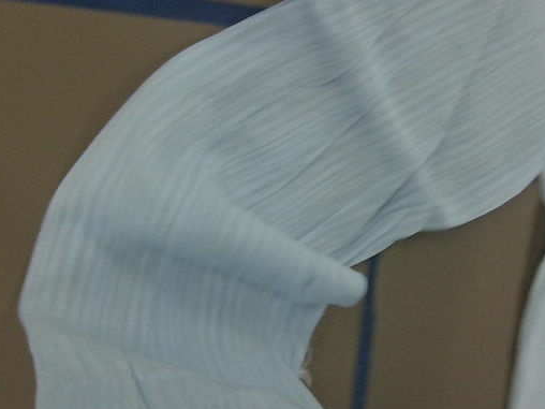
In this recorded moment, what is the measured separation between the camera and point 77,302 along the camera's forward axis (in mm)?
199

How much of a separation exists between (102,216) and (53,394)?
2.66 inches

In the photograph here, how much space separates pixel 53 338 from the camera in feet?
0.64

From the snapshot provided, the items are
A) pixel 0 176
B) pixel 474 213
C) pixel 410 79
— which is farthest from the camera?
pixel 474 213

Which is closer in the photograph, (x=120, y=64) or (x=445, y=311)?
(x=120, y=64)

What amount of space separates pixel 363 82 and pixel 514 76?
0.10 m

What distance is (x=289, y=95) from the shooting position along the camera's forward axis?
22.4 centimetres

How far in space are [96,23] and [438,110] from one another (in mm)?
171

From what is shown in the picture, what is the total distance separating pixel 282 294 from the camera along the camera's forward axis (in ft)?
0.77

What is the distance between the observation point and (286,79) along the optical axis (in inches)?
8.75

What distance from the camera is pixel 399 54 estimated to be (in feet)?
0.80

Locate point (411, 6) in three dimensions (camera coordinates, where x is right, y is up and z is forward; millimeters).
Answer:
(68, 97, 244)

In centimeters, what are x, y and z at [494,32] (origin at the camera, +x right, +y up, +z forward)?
(12.0, 9.3, 26.8)

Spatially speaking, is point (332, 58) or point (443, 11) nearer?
point (332, 58)

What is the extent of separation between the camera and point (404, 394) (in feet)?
0.93

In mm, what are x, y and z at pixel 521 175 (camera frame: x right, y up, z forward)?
(147, 17, 292)

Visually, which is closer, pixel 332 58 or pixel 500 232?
pixel 332 58

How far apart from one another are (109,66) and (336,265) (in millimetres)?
133

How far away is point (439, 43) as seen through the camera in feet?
0.83

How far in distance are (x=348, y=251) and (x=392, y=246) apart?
2.8cm

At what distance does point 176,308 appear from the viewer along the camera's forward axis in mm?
214

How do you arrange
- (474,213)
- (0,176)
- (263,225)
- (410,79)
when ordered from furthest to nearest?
1. (474,213)
2. (410,79)
3. (263,225)
4. (0,176)

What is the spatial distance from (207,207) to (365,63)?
0.10m
